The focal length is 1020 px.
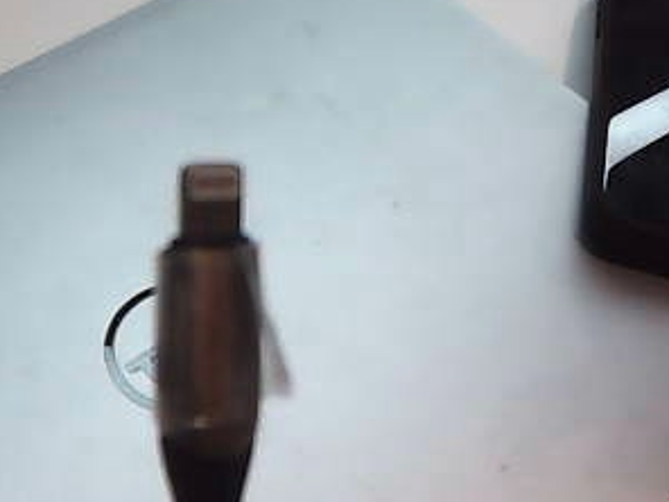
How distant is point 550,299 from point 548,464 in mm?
51

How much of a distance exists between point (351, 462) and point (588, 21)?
0.721ft

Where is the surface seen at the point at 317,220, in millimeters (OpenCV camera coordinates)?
(-5, -9, 304)

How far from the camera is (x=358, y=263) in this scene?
297mm

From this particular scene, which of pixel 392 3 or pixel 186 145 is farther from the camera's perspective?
pixel 392 3

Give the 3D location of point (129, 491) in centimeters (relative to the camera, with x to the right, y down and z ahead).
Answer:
(-5.0, 5.8, 25.0)

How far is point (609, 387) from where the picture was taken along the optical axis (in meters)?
0.282

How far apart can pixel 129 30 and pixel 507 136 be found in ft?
0.429

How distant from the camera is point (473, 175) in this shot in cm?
32.0

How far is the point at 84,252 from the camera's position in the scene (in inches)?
11.35

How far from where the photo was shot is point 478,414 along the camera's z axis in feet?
0.896

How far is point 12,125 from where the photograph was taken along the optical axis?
312 mm

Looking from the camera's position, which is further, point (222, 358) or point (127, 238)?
point (127, 238)

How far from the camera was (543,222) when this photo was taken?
1.025 feet

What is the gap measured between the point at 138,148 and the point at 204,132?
2.1cm

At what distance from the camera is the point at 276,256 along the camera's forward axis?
295 millimetres

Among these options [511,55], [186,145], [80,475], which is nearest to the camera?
[80,475]
